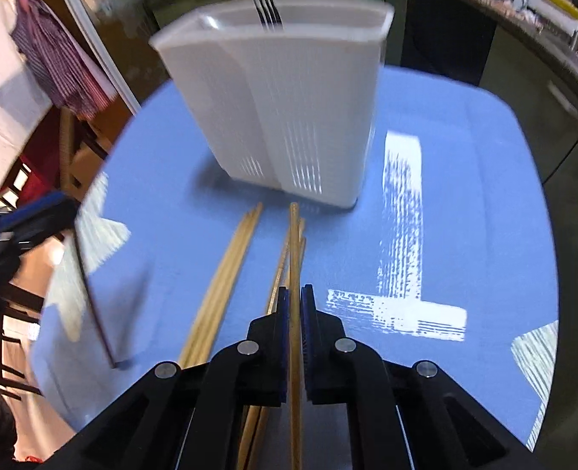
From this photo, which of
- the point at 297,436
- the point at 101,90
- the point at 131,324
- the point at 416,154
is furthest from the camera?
the point at 101,90

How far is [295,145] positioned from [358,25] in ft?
0.304

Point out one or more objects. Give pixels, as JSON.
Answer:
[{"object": "pale chopstick", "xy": [294, 250]}]

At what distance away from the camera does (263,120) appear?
0.519 feet

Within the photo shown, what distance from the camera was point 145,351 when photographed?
19.5 centimetres

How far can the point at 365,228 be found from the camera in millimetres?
216

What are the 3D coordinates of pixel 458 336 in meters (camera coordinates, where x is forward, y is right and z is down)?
(0.165, 0.134, 0.081)

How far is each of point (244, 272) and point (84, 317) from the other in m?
0.201

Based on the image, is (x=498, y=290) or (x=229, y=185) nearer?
(x=498, y=290)

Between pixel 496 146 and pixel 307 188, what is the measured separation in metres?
0.252

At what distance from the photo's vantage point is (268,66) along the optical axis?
4.50 inches

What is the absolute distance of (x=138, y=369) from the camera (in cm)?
18.8

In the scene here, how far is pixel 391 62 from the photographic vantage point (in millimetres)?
1233

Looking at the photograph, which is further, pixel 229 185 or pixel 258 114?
pixel 229 185

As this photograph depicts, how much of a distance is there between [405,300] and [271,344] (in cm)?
14.0

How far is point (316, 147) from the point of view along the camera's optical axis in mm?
166

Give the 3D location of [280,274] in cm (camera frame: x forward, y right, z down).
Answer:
(20.9, -0.7, 3.1)

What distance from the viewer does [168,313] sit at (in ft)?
0.683
